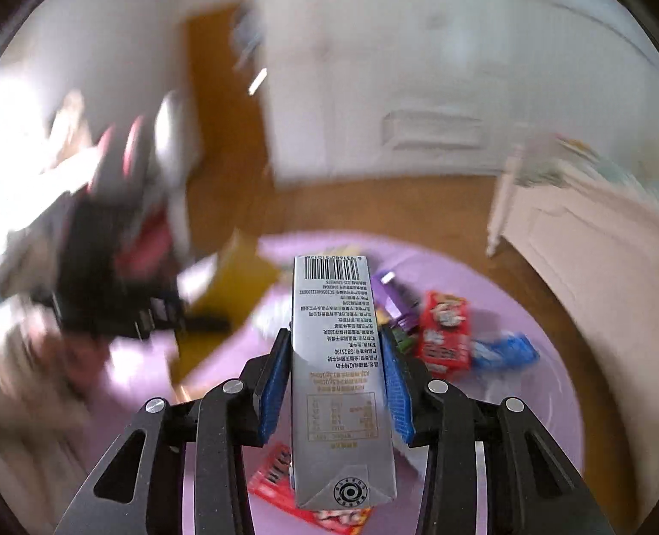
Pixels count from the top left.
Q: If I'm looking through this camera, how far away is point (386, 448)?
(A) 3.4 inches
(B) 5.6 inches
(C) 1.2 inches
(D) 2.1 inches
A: A
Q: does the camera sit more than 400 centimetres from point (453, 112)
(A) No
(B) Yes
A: A
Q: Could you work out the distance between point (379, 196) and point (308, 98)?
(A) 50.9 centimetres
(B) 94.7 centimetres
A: B
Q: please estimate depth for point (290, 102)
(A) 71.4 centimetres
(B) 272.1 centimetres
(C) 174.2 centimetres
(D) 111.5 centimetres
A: C
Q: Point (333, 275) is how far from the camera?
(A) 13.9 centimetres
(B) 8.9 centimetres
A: A
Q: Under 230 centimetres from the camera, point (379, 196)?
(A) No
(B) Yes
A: B
